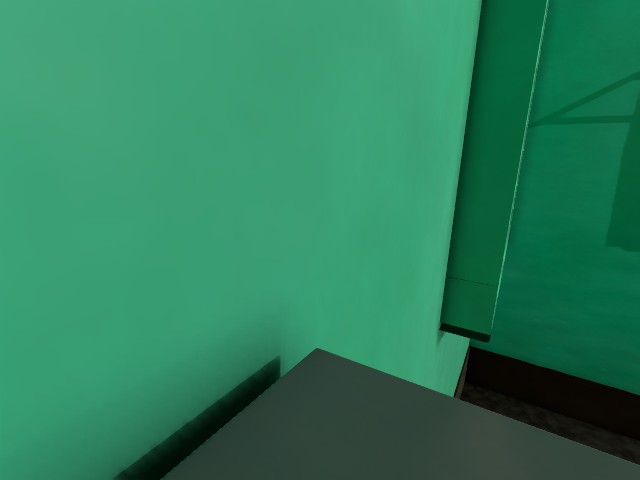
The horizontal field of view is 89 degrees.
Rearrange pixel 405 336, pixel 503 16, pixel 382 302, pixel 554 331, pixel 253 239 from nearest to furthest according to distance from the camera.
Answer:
pixel 253 239
pixel 382 302
pixel 405 336
pixel 503 16
pixel 554 331

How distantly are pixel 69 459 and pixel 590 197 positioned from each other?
1864mm

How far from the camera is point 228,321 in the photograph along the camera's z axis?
0.500ft

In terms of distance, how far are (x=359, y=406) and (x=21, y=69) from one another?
0.16m

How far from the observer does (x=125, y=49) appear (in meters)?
0.10

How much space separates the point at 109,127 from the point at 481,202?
0.67 metres

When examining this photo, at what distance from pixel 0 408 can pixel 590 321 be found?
1987 mm

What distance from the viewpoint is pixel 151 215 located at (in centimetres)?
11.2

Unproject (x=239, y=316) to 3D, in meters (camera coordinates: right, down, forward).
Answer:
(-0.039, 0.037, 0.159)

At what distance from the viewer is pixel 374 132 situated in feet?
0.87

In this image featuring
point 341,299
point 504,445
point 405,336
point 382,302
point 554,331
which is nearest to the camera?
point 504,445

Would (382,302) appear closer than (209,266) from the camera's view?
No

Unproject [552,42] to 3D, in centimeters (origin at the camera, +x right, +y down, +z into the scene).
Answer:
(101.0, -85.8, 142.0)

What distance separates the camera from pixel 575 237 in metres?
1.49

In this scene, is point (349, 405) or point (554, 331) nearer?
point (349, 405)

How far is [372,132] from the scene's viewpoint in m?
0.26

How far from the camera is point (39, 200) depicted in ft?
0.28

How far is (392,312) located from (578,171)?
154.5cm

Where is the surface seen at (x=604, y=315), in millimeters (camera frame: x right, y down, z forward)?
(1293, 343, 1485)

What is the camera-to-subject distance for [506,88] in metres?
0.60

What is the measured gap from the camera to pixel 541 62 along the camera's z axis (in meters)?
1.45

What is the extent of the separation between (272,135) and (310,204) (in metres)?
0.05

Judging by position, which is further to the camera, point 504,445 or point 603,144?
point 603,144
